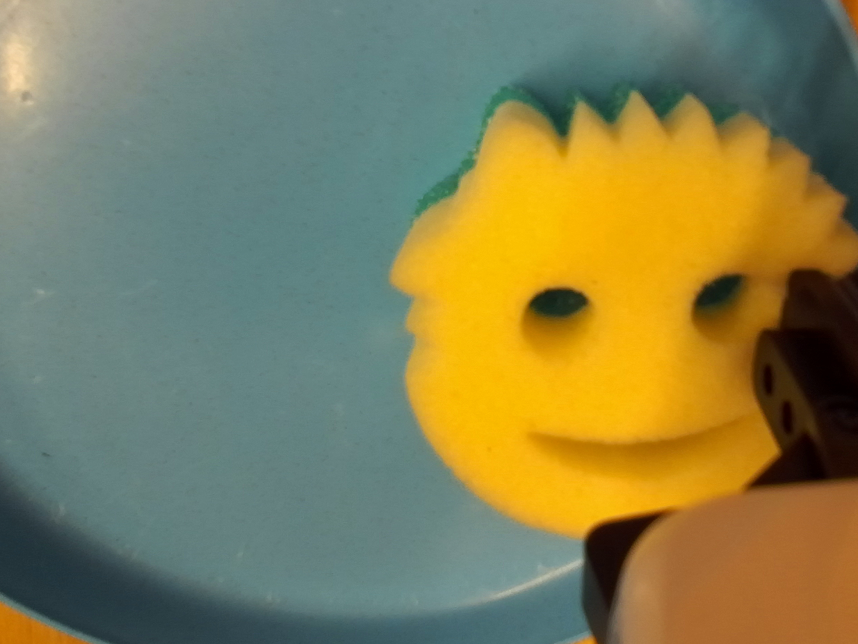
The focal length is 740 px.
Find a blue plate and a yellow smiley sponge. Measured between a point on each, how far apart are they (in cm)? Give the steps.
Blue plate: pixel (165, 134), depth ≈ 15.9 cm
Yellow smiley sponge: pixel (610, 241), depth ≈ 14.4 cm
Difference across the image ≈ 9.7 cm
Depth difference = 15.9 - 14.4 = 1.5 cm
Distance = √(difference across the image² + depth difference²) = √(9.7² + 1.5²) = 9.8 cm
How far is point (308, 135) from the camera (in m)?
0.163
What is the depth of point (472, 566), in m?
0.249
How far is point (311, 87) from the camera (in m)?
0.158
